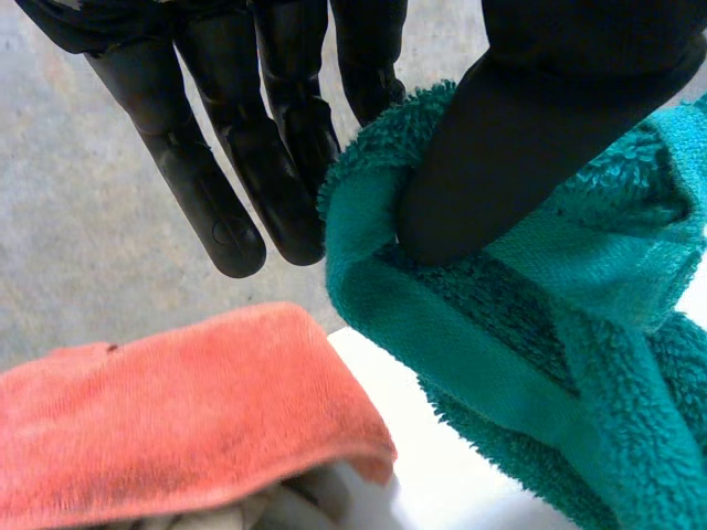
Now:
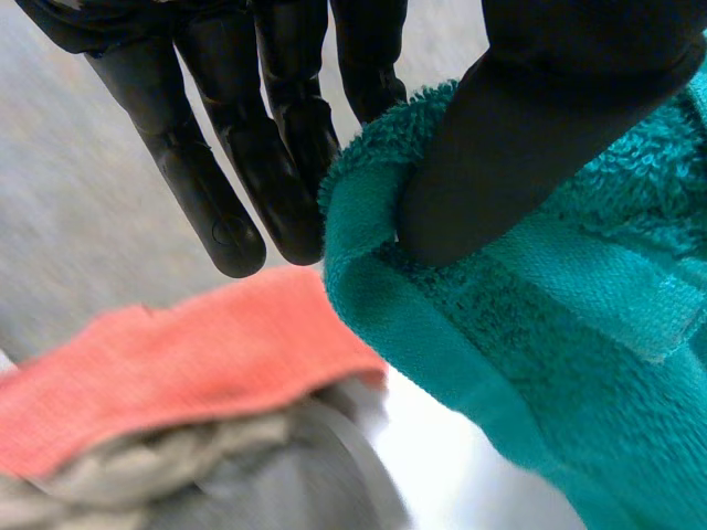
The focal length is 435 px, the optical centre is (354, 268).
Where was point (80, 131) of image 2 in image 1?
[66, 142]
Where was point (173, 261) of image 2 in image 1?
[159, 292]
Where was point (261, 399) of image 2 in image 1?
[207, 492]
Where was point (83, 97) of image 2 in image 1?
[73, 106]
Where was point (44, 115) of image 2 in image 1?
[28, 122]
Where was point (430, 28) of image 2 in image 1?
[462, 50]
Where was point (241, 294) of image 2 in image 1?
[202, 337]
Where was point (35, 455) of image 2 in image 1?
out of view
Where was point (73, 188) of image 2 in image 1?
[52, 204]
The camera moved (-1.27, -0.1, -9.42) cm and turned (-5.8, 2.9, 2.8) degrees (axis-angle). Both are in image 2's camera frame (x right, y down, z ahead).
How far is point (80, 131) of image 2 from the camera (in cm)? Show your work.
Same point in image 1: (66, 142)
Lens distortion: small
Without the rotation = (66, 142) rotated by (5.8, -2.9, -2.8) degrees = (15, 103)
Parallax in x = 15 − 80 = -65 px
Pixels from centre = 15 − 354 = -339 px
Depth = (focal length × move right − pixels from centre × move ahead) ÷ parallax = (435 × (-1.27) − (-339) × (-9.42)) ÷ (-65) = (-552.45 − 3193.38) ÷ (-65) = -3745.83 ÷ (-65) = 57.6 cm
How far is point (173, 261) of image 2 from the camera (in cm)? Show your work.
Same point in image 1: (159, 292)
Lens distortion: small
Without the rotation = (159, 292) rotated by (5.8, -2.9, -2.8) degrees = (133, 258)
Parallax in x = 133 − 173 = -40 px
Pixels from centre = 133 − 354 = -221 px
Depth = (focal length × move right − pixels from centre × move ahead) ÷ parallax = (435 × (-1.27) − (-221) × (-9.42)) ÷ (-40) = (-552.45 − 2081.82) ÷ (-40) = -2634.27 ÷ (-40) = 65.9 cm
